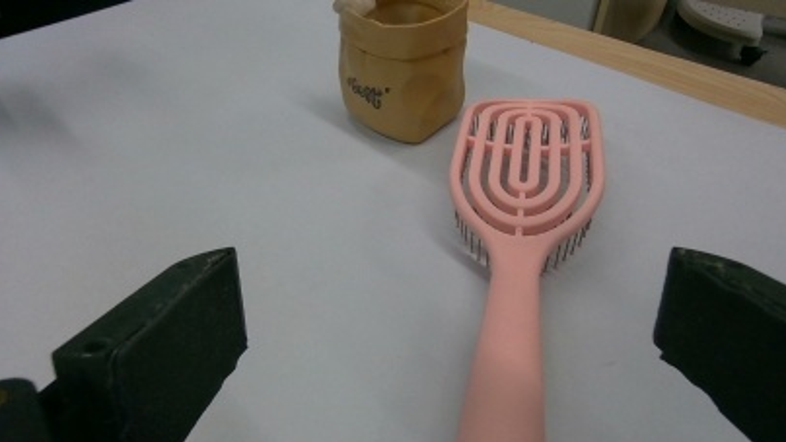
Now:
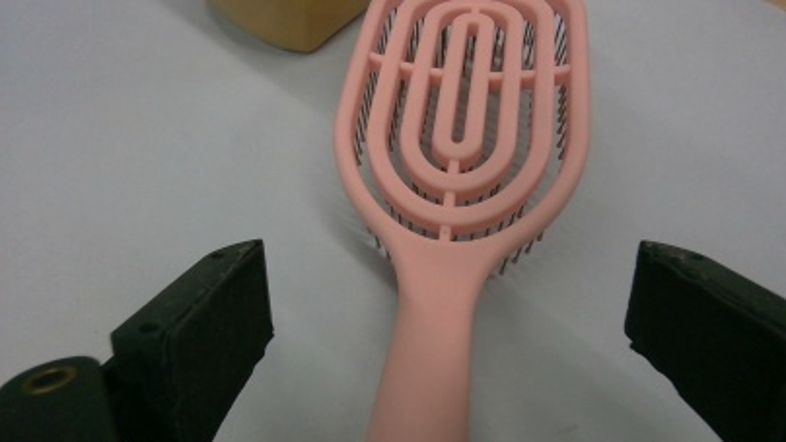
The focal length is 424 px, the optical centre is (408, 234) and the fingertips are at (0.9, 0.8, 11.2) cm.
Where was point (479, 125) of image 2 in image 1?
[536, 173]
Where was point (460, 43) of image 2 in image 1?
[521, 132]
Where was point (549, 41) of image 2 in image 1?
[577, 129]
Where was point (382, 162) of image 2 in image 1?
[478, 192]
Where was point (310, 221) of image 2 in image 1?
[425, 240]
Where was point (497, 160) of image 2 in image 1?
[548, 191]
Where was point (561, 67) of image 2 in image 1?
[585, 140]
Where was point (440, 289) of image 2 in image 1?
[518, 261]
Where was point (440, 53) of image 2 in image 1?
[508, 138]
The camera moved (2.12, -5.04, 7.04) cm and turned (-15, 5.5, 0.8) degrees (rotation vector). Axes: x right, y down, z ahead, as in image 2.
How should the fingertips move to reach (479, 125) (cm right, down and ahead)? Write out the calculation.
Same point in image 1: (536, 173)
Lens distortion: small
With the camera's turn undone = (536, 173) rotated by (15, -5.5, -0.8) degrees = (499, 54)
Shift in y = 54 - 125 = -71 px
Pixels from centre = 54 - 234 = -180 px
Depth = (focal length * move down - pixels from centre * move ahead) / shift = (424 * (-5.04) - (-180) * 7.04) / (-71) = (-2136.96 - (-1267.2)) / (-71) = -869.76 / (-71) = 12.3 cm
Right of the camera = (x - centre x) * depth / focal length = (479 - 408) * 12.3 / 424 = 2.1 cm
Down from the camera = (y - centre y) * depth / focal length = (125 - 234) * 12.3 / 424 = -3.2 cm
Offset = (right, down, depth) - fingertips = (2.1, -3.2, 12.3) - (0.9, 0.8, 11.2) = (1.2, -4.0, 1.1) cm
Between the fingers? no
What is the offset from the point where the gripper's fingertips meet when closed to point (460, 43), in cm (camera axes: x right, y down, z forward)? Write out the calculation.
Same point in image 1: (521, 132)
Lens distortion: small
With the camera's turn undone = (521, 132) rotated by (15, -5.5, -0.8) degrees = (485, 6)
Shift in y = 6 - 43 = -37 px
Pixels from centre = 6 - 234 = -228 px
Depth = (focal length * move down - pixels from centre * move ahead) / shift = (424 * (-5.04) - (-228) * 7.04) / (-37) = (-2136.96 - (-1605.12)) / (-37) = -531.84 / (-37) = 14.4 cm
Right of the camera = (x - centre x) * depth / focal length = (460 - 408) * 14.4 / 424 = 1.8 cm
Down from the camera = (y - centre y) * depth / focal length = (43 - 234) * 14.4 / 424 = -6.5 cm
Offset = (right, down, depth) - fingertips = (1.8, -6.5, 14.4) - (0.9, 0.8, 11.2) = (0.9, -7.3, 3.2) cm
Between the fingers? no
